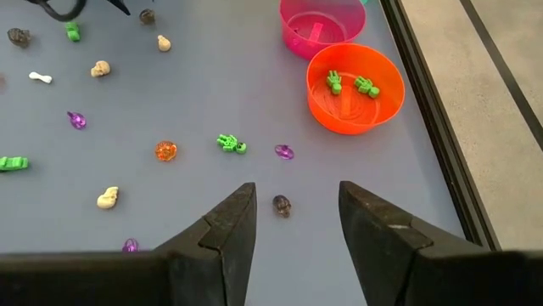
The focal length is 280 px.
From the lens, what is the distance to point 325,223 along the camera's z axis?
302 mm

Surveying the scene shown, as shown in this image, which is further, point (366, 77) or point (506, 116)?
point (506, 116)

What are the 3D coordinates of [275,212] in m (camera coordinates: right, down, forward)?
(0.005, 0.067, 0.303)

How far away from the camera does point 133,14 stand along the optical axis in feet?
1.31

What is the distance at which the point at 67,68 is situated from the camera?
1.165 feet

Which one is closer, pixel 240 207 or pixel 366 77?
pixel 240 207

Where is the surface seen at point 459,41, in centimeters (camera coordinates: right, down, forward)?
(108.9, -63.4, 157.6)

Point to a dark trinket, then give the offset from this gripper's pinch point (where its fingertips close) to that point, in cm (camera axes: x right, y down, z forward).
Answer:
[282,205], offset (0.1, 3.9, 18.5)

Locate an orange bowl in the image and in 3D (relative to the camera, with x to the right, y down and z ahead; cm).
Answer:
(355,87), at (11.4, -8.5, 37.2)

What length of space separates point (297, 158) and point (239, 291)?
257mm

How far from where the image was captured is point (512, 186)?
48.90 inches

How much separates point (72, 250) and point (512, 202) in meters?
1.59

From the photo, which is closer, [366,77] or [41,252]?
[41,252]

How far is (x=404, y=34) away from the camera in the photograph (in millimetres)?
401

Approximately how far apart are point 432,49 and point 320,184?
1.60m

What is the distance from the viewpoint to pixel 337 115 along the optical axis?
354 millimetres

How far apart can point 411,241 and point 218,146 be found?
0.28 m

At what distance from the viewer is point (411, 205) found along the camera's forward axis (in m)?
0.32

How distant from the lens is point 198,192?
0.30 m
